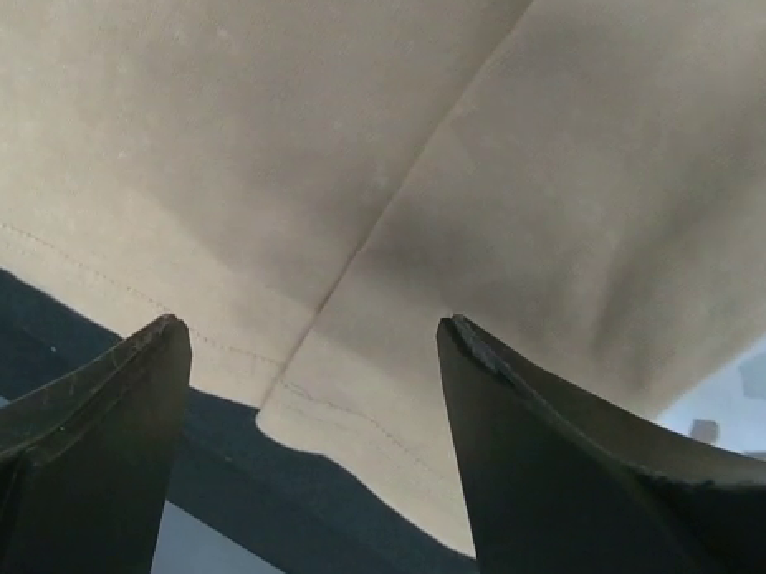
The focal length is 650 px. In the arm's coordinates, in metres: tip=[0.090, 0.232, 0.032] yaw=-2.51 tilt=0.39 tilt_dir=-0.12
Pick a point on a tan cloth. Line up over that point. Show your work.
Tan cloth: at (184, 73)
Going straight down, the gripper lands at: (337, 268)
Error right in the image ~ -0.036 m
Error up in the image ~ 0.049 m
Image right, in the arm's axes = (cos(yaw), sin(yaw)) = (cos(-2.51), sin(-2.51)) = (-0.807, -0.590)
Image up, in the arm's axes = (-sin(yaw), cos(yaw)) = (0.590, -0.807)
Move = error right * image right + error up * image up = -0.036 * (-0.807, -0.590) + 0.049 * (0.590, -0.807) = (0.058, -0.018) m
Goal = tip + move = (0.090, 0.232) + (0.058, -0.018) = (0.148, 0.214) m
Length of the move = sqrt(0.058**2 + (-0.018)**2) = 0.061 m
Lined up before moving (within 0.02 m)? 0.061 >= 0.02, so no
